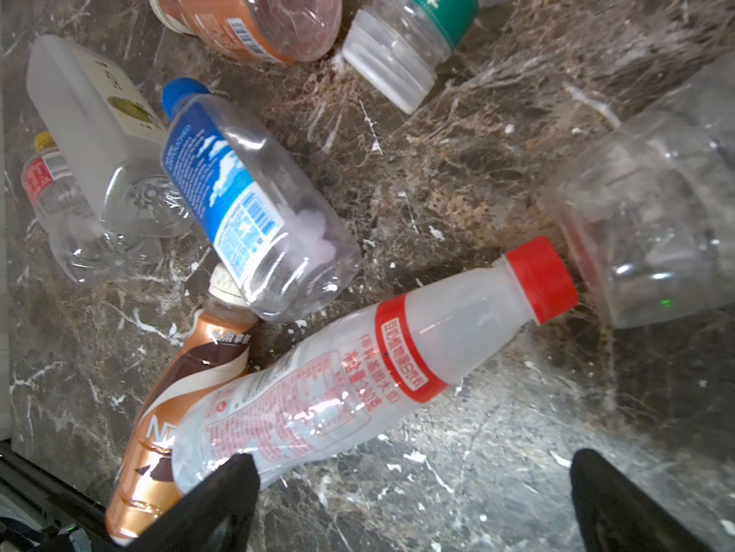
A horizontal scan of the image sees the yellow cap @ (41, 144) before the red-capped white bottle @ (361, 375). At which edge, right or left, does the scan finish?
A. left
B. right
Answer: B
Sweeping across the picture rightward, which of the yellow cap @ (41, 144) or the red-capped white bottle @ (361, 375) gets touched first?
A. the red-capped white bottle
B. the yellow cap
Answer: B
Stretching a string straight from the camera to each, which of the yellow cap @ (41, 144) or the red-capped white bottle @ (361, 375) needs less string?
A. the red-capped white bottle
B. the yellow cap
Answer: A
